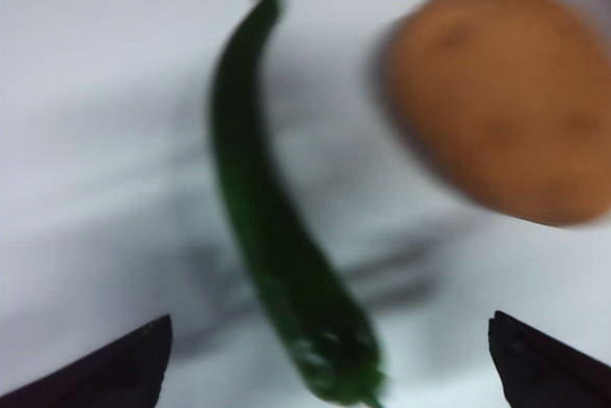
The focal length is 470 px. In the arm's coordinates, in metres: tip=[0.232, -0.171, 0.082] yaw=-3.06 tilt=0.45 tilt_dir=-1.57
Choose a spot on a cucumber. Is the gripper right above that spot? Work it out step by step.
Cucumber: at (289, 260)
Where the gripper would land: (330, 322)
Offset right in the picture ≈ -0.013 m
Offset up in the picture ≈ 0.021 m
Picture right, in the arm's axes = (cos(yaw), sin(yaw)) = (cos(-3.06), sin(-3.06)) = (-0.997, -0.082)
Picture up, in the arm's axes = (-sin(yaw), cos(yaw)) = (0.082, -0.997)
Move = offset right * picture right + offset up * picture up = -0.013 * (-0.997, -0.082) + 0.021 * (0.082, -0.997) = (0.015, -0.020) m
Goal = tip + move = (0.232, -0.171) + (0.015, -0.020) = (0.247, -0.191) m
Length of the move = sqrt(0.015^2 + (-0.020)^2) = 0.025 m
Lined up (within 0.02 m)? 0.025 >= 0.02, so no
